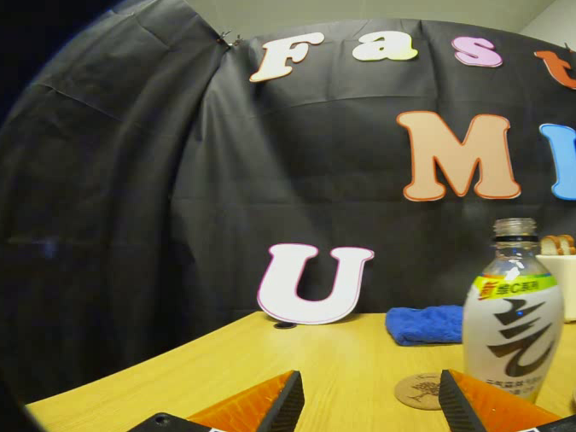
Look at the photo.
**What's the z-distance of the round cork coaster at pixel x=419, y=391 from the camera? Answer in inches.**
About 8.4 in

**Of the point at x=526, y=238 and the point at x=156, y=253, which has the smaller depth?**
The point at x=526, y=238

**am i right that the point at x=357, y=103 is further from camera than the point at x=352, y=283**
Yes

